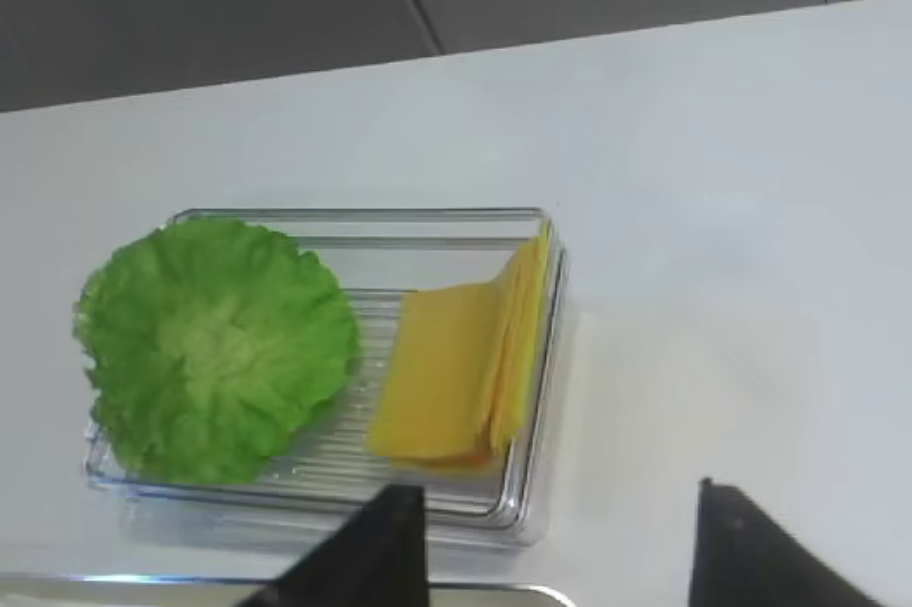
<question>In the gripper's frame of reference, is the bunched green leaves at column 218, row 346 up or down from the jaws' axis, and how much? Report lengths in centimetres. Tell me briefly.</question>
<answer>You'd move 6.7cm down.</answer>
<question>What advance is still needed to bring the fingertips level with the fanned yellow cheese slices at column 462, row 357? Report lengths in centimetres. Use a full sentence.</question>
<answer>The approach-axis offset between the TCP and the fanned yellow cheese slices at column 462, row 357 is 25.0cm.</answer>
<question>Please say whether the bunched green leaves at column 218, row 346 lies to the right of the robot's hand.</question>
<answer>no</answer>
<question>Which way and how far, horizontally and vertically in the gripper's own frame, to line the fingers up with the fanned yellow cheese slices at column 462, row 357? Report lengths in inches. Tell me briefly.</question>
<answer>Go 1.7in left and 2.5in down.</answer>
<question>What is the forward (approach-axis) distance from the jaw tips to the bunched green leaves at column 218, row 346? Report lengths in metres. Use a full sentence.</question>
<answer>Projected onto the approach axis, the distance from the fingertips to the bunched green leaves at column 218, row 346 comes to 0.271m.</answer>
